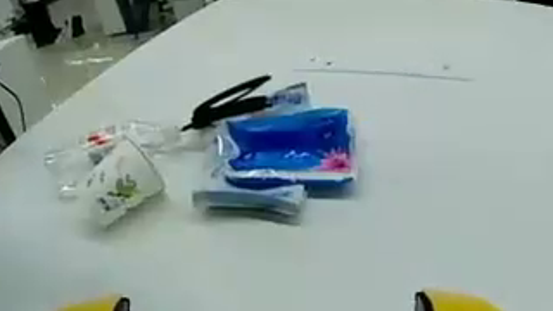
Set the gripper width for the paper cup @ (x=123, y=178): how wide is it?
0.056 m.

